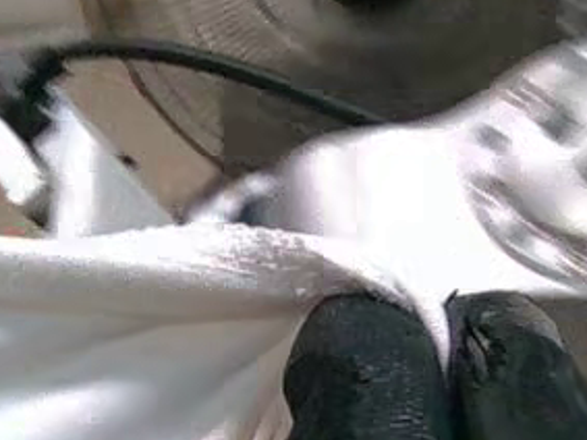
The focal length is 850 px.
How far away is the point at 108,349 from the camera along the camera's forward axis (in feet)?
0.34

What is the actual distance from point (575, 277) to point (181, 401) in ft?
0.20

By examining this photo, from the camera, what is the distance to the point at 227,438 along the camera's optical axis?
0.10m

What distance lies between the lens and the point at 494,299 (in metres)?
0.09

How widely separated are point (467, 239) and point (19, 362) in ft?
0.22

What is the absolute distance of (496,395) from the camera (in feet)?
0.23

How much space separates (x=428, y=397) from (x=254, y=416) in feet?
0.12

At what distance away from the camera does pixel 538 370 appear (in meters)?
0.07

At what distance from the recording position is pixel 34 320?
0.10 m

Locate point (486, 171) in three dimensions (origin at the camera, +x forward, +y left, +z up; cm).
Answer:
(13.4, -3.1, 0.8)

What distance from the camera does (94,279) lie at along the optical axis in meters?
0.10

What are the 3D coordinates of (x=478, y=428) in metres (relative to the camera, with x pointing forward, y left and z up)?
(0.067, -0.015, -0.017)

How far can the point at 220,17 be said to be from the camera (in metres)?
0.67

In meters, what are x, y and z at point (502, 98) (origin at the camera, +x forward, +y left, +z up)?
(0.144, -0.036, 0.021)

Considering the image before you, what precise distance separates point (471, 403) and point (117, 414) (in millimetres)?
51

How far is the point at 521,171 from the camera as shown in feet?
0.42
